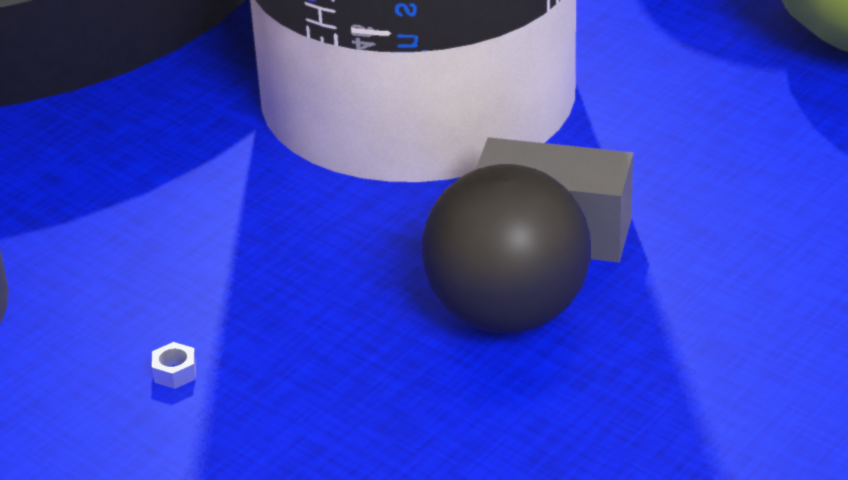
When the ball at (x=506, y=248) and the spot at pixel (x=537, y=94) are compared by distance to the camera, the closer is the ball at (x=506, y=248).
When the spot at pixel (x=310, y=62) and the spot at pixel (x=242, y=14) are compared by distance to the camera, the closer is the spot at pixel (x=310, y=62).
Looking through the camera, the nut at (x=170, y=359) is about 48.2cm away.
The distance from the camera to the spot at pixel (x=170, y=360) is 48.2cm.
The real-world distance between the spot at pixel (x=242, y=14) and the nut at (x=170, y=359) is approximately 16.0cm.
